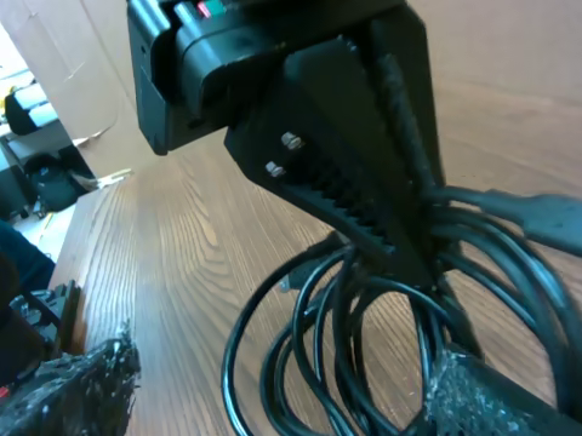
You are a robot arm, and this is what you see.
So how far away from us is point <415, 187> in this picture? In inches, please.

4.6 inches

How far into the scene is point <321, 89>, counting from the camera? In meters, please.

0.097 meters

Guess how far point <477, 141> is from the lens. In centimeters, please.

55.6 centimeters

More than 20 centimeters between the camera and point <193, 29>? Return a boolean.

False

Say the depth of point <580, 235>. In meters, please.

0.079 meters

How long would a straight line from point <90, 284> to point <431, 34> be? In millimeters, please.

767 millimeters

